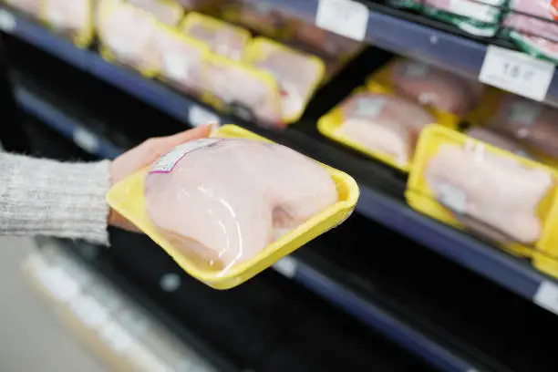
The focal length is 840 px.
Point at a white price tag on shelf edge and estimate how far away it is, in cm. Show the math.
Position in the image: (516, 73)
Endpoints: (483, 62), (550, 83)
Size in pixels = sqrt((550 - 483)**2 + (83 - 62)**2) = 70 px
True size ~ 7.5 cm
Depth = focal length * true size / size in pixels = 840 * 7.5 / 70 = 90.0 cm
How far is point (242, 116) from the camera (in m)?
1.245
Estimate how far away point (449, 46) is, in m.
0.936
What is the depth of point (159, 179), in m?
0.844
